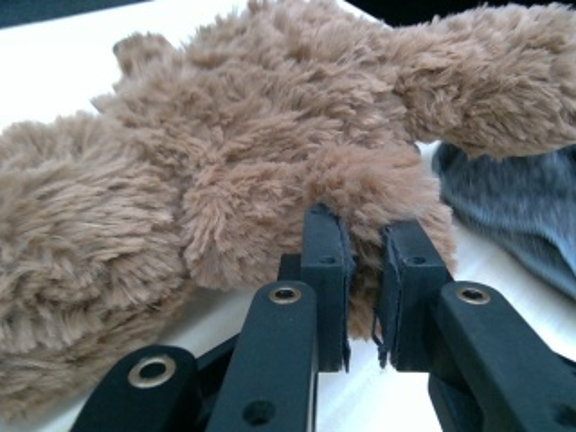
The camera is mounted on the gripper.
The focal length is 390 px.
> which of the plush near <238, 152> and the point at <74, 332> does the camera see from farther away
The plush near <238, 152>
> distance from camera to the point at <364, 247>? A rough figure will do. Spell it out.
Ten centimetres
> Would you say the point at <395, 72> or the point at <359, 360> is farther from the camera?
The point at <359, 360>
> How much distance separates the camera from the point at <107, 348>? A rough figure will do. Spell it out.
Fifteen centimetres
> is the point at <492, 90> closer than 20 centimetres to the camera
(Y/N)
Y
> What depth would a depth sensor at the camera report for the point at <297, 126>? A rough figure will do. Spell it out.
Sixteen centimetres
